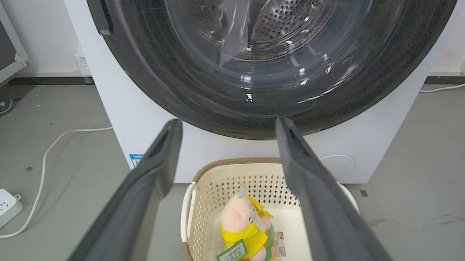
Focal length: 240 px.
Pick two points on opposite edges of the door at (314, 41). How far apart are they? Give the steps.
Real span: about 47.4 cm
Edge pixels: (106, 41), (435, 41)
Span in pixels = 435 - 106 = 329 px
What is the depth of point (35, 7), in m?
0.884
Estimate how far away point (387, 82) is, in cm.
36.3
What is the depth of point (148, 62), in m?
0.367
